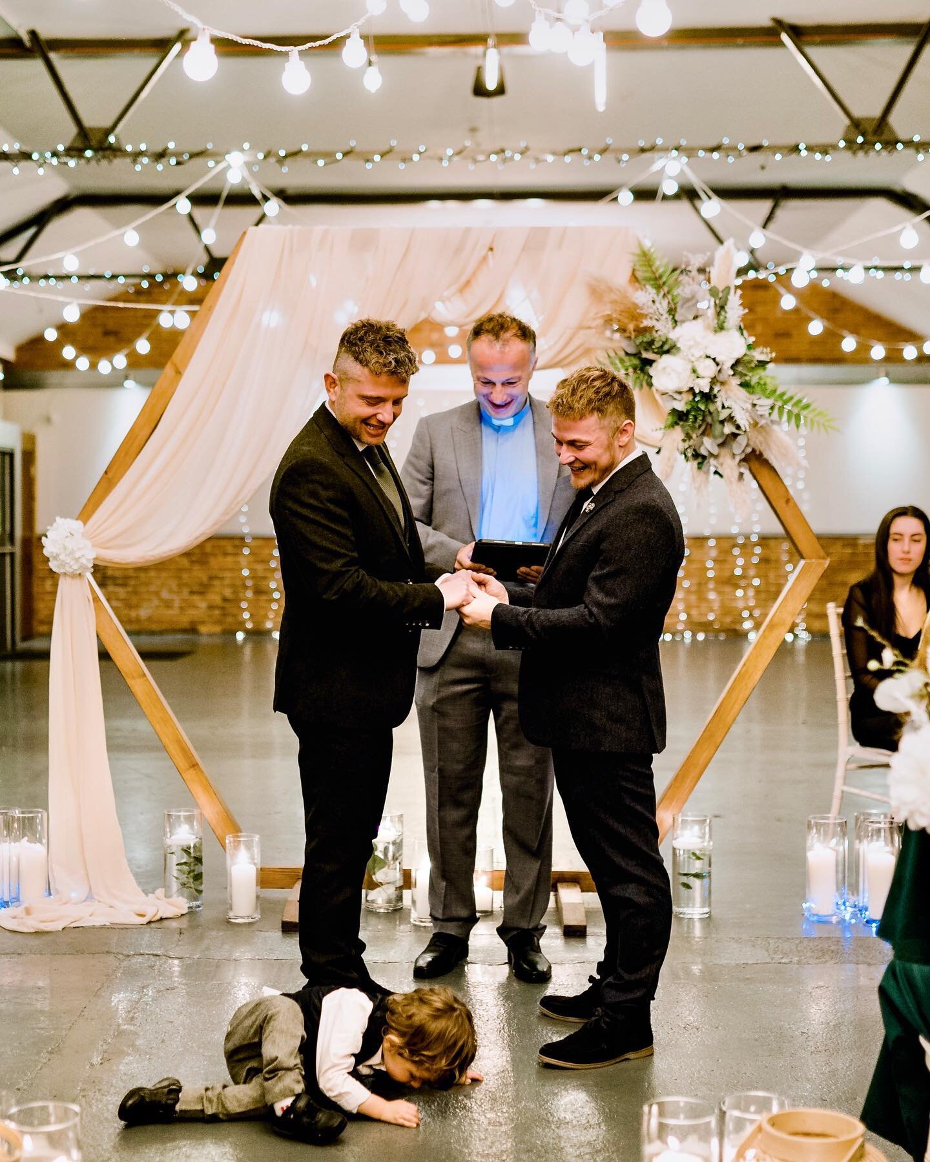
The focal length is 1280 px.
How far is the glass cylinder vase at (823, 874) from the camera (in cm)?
426.2
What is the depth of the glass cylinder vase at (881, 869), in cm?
422.7
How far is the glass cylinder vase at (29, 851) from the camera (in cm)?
430.1
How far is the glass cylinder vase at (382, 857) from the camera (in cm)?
433.6
